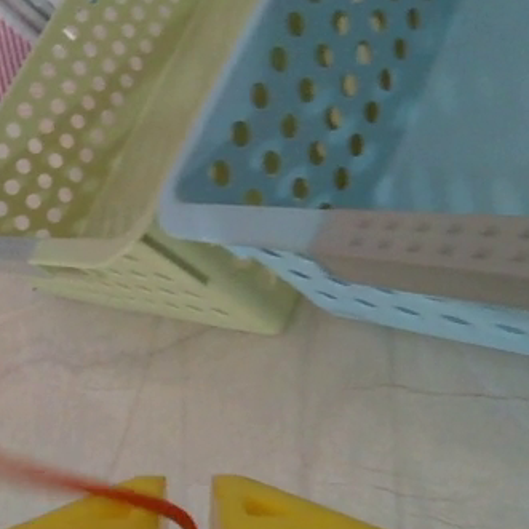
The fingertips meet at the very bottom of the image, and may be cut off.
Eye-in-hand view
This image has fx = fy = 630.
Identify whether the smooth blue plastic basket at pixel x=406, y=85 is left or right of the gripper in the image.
right

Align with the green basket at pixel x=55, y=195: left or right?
left

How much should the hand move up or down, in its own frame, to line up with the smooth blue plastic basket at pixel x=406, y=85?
30 mm up

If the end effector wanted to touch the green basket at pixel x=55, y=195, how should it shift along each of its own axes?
78 mm left, 56 mm down and 298 mm forward

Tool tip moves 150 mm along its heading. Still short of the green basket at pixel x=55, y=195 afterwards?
yes

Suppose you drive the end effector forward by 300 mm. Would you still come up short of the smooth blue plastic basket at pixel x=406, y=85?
no

